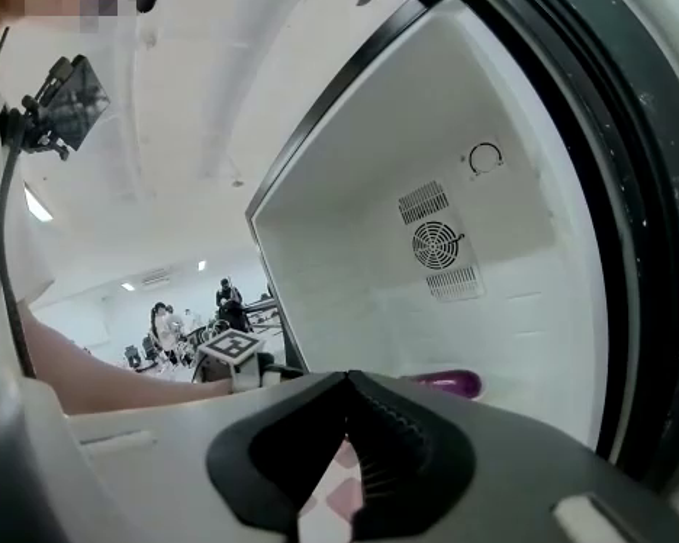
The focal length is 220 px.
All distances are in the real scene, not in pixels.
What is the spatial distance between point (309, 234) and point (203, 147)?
4.036 m

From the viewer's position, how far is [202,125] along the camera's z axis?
269.3 cm

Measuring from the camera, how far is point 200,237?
4.257m

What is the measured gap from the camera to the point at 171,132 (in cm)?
252.7

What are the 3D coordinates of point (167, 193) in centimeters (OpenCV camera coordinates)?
(-341.8, -152.0, 360.8)

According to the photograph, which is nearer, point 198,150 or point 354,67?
point 354,67

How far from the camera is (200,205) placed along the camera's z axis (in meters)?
3.983

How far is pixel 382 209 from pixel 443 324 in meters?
0.260

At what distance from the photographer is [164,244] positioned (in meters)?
3.941

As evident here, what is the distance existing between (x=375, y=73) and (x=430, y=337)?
0.448 m

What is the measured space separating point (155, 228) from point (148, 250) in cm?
52.5

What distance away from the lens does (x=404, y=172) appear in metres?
0.345

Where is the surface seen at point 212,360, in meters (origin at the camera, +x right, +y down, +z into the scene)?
(-0.162, 0.113, 0.248)

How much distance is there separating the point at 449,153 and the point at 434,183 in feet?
0.183

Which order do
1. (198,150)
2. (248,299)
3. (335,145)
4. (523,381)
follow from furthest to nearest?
(248,299)
(198,150)
(523,381)
(335,145)

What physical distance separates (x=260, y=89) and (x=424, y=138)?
11.564ft

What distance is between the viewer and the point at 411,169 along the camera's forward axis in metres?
0.340

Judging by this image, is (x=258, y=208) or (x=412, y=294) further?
(x=412, y=294)

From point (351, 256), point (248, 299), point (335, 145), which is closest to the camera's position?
point (335, 145)

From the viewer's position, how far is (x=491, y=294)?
0.313 meters

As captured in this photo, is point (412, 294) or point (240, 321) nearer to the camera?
point (412, 294)

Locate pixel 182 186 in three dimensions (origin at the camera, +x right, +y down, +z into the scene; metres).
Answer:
(-3.137, -1.668, 3.693)

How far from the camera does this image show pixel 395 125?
21.0cm
